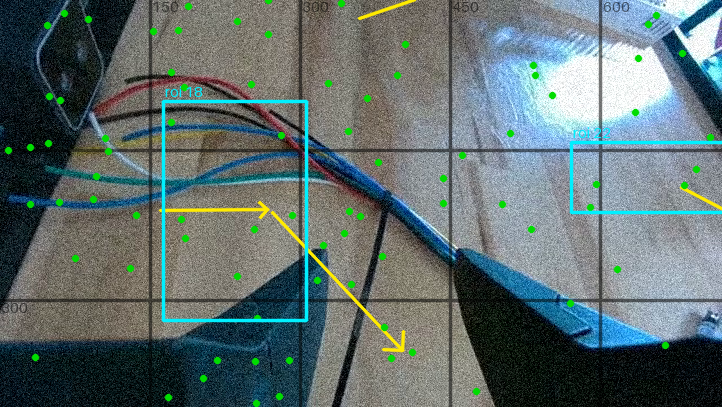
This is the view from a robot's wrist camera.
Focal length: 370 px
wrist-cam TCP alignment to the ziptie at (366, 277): Left 0.8 centimeters, down 5.0 centimeters
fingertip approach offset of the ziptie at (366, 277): 7.5 centimeters
